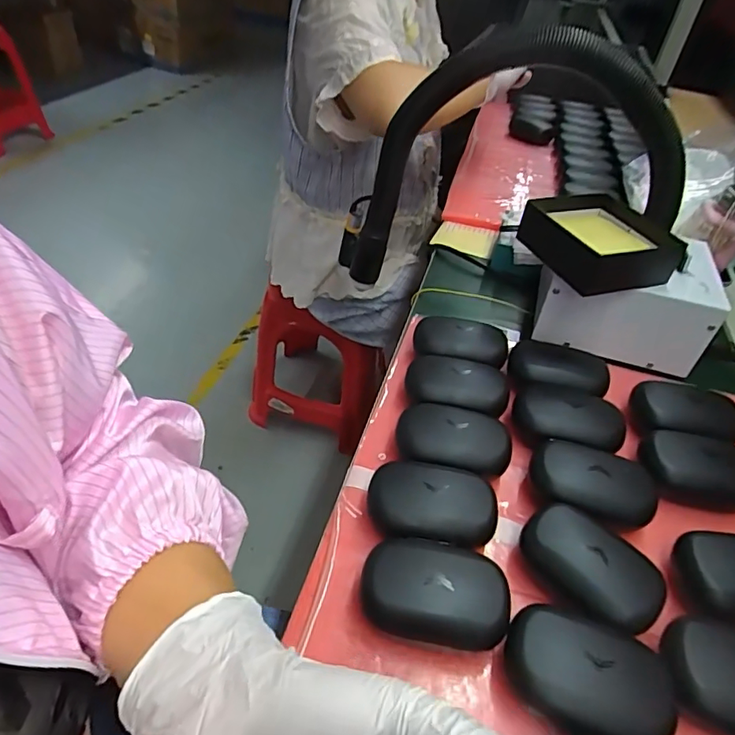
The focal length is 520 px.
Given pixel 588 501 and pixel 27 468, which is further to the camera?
pixel 588 501

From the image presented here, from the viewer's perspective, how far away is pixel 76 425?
0.831 ft

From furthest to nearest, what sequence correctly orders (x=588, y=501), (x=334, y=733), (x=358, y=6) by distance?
(x=358, y=6)
(x=588, y=501)
(x=334, y=733)

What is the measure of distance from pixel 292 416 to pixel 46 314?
1110mm

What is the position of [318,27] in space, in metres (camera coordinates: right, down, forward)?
(-0.067, -0.472, 0.721)

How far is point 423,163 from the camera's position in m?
1.01

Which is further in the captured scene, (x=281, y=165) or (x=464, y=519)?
(x=281, y=165)

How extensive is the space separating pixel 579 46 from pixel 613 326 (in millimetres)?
238

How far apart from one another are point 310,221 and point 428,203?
0.28 metres

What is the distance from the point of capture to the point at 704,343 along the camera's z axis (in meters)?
0.48

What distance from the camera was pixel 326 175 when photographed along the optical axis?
0.85m

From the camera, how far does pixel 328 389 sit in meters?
1.54

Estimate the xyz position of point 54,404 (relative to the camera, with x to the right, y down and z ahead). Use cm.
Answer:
(-14.1, 1.7, 23.4)

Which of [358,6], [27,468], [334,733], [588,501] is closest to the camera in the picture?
[334,733]

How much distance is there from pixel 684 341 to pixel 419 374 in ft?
0.83

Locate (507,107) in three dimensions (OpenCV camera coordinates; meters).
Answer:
(0.310, -0.575, 1.146)

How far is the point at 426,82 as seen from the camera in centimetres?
45.7

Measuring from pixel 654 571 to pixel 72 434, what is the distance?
13.35 inches

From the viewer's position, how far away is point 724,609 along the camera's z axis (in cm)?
31.0

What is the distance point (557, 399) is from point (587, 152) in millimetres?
653

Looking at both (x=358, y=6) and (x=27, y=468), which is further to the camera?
(x=358, y=6)

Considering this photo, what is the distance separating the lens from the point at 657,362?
19.77 inches

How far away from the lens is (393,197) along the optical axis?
0.53m
